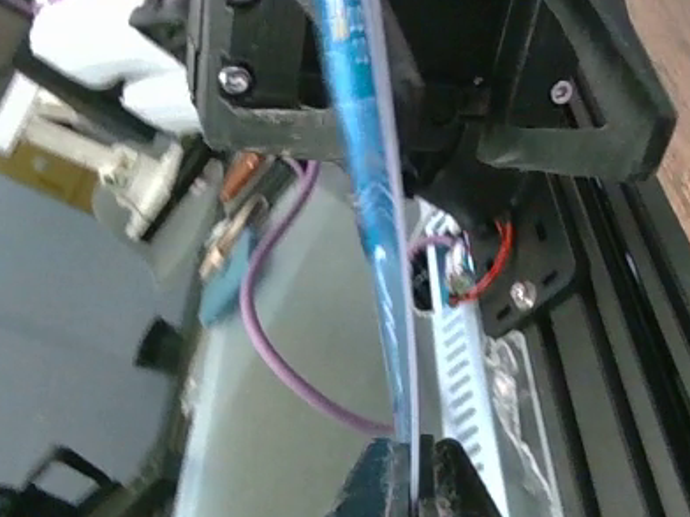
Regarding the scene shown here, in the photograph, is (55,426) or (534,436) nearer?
(534,436)

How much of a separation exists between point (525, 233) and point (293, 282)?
1.113ft

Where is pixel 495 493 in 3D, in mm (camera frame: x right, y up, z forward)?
(75, -116, 340)

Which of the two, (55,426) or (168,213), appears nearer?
(168,213)

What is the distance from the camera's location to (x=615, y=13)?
0.451 ft

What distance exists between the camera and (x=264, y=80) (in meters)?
0.161

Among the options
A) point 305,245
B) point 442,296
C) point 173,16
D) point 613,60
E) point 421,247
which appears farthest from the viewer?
point 305,245

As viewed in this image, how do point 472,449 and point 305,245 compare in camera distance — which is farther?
point 305,245

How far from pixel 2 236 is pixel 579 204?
11.058 feet

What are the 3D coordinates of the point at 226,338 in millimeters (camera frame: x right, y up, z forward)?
(-129, -87, 773)

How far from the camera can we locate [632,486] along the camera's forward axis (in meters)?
0.277

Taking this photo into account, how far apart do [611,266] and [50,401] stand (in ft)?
10.469

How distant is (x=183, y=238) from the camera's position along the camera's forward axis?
51.66 inches

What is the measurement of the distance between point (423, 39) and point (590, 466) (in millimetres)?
210

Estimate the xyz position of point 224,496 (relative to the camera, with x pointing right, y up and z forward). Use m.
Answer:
(-0.102, -0.203, 0.605)

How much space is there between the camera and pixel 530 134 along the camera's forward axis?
0.549ft

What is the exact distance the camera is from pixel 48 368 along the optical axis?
10.428ft

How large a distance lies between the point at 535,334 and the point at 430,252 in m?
0.136

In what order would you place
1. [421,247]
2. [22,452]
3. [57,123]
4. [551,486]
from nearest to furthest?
[551,486] < [421,247] < [57,123] < [22,452]

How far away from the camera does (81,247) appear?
3.413m

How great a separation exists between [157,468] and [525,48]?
65.3 centimetres

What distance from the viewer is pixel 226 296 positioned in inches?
30.78

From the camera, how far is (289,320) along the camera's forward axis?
0.657m
